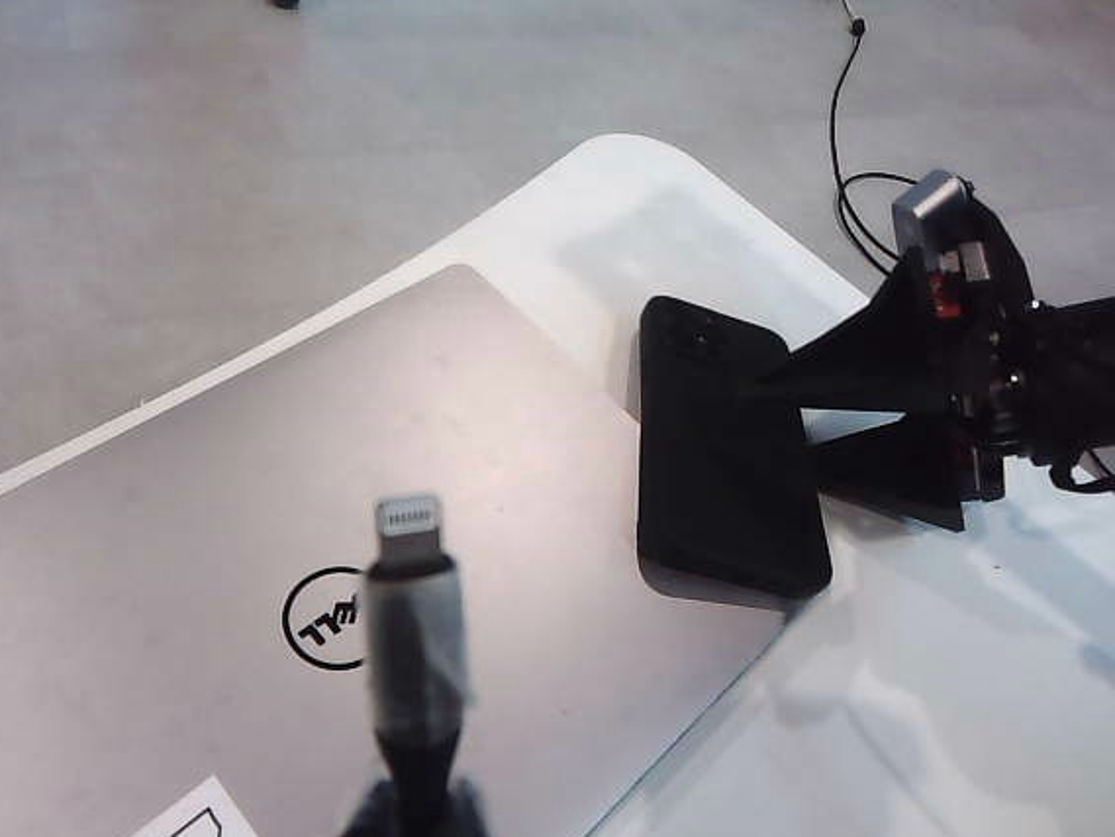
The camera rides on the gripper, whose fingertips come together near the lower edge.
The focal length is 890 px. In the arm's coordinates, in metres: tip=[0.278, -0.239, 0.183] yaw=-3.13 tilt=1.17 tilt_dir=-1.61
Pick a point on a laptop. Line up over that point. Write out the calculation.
Laptop: pixel (132, 630)
Where the gripper would land: (417, 813)
Offset right in the image ≈ -0.096 m
Offset up in the image ≈ 0.112 m
Image right, in the arm's axes = (cos(yaw), sin(yaw)) = (cos(-3.13), sin(-3.13)) = (-1.000, -0.012)
Image up, in the arm's axes = (-sin(yaw), cos(yaw)) = (0.012, -1.000)
Move = offset right · image right + offset up · image up = -0.096 · (-1.000, -0.012) + 0.112 · (0.012, -1.000) = (0.097, -0.111) m
Goal = tip + move = (0.278, -0.239) + (0.097, -0.111) = (0.375, -0.350) m
Distance to move = √(0.097² + (-0.111)²) = 0.147 m
Lined up before the move (within 0.02 m)? 0.147 ≥ 0.02, so no
